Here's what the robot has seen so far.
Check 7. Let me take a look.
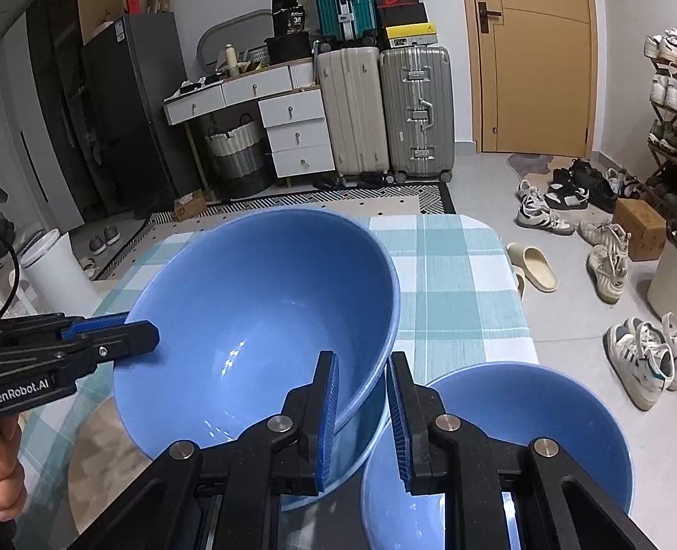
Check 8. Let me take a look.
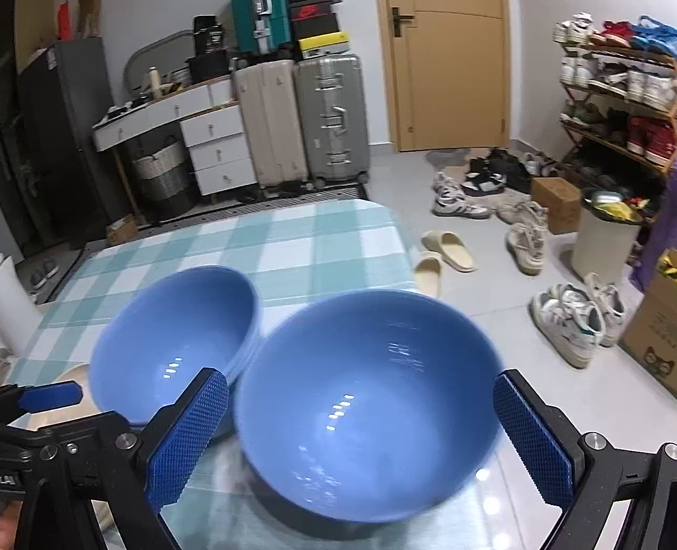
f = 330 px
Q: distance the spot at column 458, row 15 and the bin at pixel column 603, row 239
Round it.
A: about 181 cm
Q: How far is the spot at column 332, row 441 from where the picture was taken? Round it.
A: about 21 cm
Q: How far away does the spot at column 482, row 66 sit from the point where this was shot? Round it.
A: about 180 cm
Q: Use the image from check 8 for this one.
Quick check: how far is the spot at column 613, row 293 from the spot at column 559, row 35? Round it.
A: about 123 cm
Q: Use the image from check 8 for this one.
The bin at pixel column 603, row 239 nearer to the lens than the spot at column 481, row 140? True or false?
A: true
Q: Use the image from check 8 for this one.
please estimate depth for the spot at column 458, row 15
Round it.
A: about 155 cm
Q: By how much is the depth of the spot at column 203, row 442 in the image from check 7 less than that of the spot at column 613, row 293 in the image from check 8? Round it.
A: 52 cm
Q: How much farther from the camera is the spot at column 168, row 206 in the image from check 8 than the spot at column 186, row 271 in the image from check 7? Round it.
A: 157 cm
